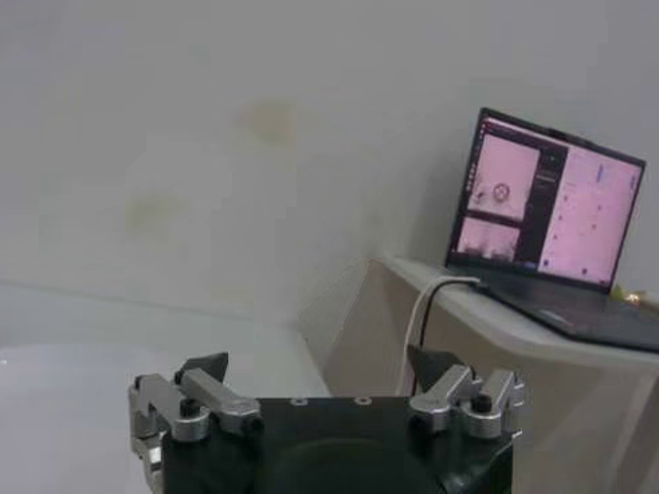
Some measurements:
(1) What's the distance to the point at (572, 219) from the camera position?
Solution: 80.3 centimetres from the camera.
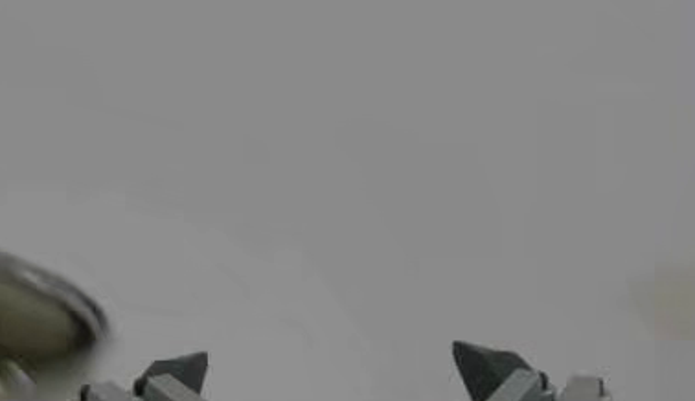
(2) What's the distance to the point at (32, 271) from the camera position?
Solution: 42.2 centimetres from the camera.
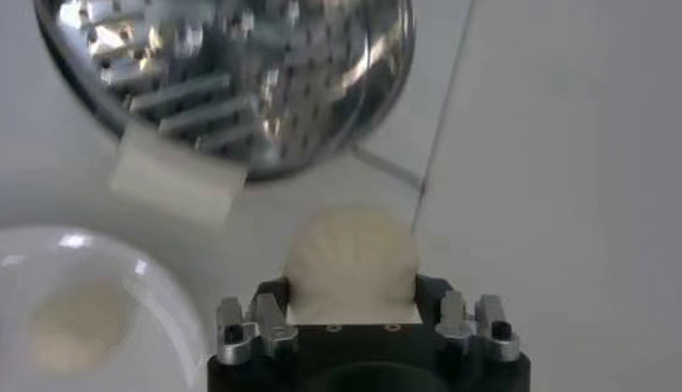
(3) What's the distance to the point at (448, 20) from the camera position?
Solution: 71.8 centimetres from the camera.
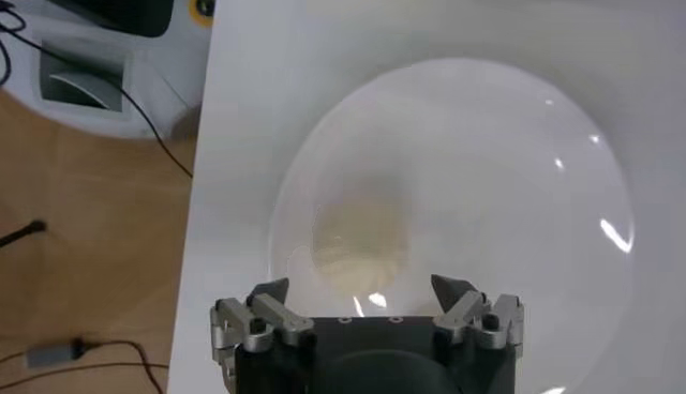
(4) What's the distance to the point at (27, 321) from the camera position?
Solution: 102.2 centimetres from the camera.
